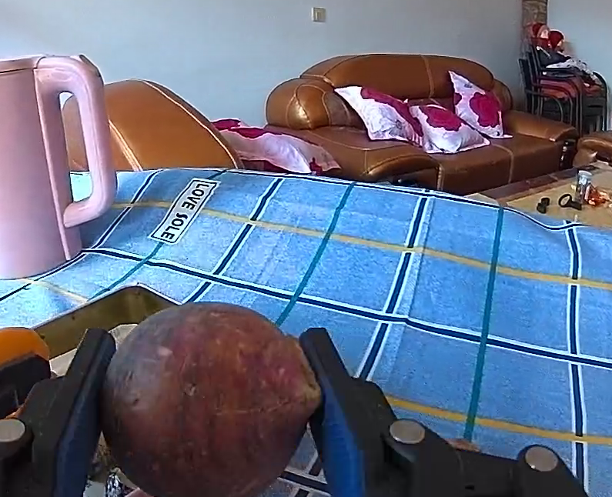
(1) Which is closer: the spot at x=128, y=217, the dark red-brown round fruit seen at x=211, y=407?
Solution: The dark red-brown round fruit seen at x=211, y=407
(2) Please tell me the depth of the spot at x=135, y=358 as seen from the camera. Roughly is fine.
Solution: 9 centimeters
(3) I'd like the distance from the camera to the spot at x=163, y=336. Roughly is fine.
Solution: 9 centimeters
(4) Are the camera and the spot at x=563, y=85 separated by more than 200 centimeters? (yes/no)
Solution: Yes
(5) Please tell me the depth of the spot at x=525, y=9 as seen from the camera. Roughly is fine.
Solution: 369 centimeters
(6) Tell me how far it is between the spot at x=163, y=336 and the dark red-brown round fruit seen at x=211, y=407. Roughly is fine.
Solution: 2 centimeters
